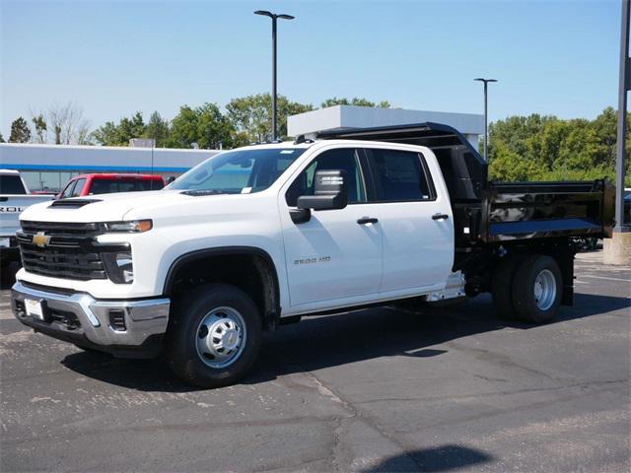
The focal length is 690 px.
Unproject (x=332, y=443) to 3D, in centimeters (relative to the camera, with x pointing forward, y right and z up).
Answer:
(454, 11, -136)

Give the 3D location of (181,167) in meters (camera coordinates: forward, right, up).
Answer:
(40.44, -7.79, 4.05)

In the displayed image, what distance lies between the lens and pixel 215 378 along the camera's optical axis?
5.61 metres

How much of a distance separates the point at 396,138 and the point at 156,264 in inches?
162

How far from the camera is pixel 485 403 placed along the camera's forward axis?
17.9 feet

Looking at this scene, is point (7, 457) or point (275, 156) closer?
point (7, 457)

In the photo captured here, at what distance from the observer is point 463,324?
857 cm

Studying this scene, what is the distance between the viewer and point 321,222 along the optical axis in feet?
20.4

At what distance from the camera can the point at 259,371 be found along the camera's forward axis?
6227mm

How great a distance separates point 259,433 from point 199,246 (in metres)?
1.54

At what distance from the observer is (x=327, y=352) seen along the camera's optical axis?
7.06 metres

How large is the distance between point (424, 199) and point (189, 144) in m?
74.0

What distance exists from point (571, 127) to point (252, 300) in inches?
3057

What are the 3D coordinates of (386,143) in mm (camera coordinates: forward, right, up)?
(7223, 744, 970)

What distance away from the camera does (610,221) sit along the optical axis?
30.6 feet

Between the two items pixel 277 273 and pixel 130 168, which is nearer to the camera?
pixel 277 273

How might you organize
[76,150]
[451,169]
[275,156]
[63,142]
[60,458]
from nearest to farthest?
[60,458] < [275,156] < [451,169] < [76,150] < [63,142]

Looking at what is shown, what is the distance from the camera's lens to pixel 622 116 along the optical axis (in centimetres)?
1611

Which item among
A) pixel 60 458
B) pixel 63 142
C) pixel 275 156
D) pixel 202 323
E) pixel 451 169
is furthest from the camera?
pixel 63 142

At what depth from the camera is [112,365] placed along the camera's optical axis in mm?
6344

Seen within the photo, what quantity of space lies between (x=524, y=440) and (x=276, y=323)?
234cm

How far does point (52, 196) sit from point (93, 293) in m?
8.26
